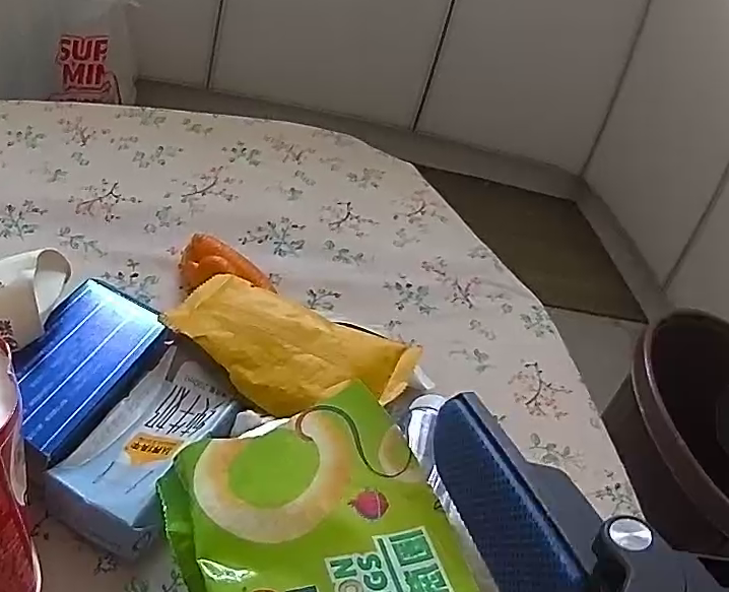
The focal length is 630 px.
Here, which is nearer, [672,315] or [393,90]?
[672,315]

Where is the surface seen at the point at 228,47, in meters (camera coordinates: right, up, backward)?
(-0.229, 0.445, -1.039)

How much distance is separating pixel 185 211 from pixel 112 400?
0.222 m

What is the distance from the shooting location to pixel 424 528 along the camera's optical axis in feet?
0.763

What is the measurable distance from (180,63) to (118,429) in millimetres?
930

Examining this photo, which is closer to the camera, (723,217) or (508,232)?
(723,217)

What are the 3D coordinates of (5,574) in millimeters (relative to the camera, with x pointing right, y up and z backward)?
(-127, -111, -192)

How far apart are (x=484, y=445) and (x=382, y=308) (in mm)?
350

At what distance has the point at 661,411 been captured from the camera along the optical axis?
412mm

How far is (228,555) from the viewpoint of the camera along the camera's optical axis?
21.4 centimetres

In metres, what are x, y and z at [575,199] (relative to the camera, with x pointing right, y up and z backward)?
(0.488, 0.202, -1.360)

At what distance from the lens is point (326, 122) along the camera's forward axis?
1169mm

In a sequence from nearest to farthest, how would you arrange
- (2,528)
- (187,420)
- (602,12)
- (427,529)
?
1. (2,528)
2. (427,529)
3. (187,420)
4. (602,12)

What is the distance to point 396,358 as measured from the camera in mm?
336

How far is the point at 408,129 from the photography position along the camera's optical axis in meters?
1.201

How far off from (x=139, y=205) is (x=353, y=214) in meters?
0.185

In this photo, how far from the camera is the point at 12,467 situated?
0.196 metres

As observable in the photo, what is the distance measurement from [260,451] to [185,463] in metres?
0.031

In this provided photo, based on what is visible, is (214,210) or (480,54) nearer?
(214,210)

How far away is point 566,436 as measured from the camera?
1.356 feet

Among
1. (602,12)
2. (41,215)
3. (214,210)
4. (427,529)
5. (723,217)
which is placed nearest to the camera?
(427,529)

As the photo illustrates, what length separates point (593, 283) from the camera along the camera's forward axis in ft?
3.726

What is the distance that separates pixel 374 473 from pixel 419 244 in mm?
314
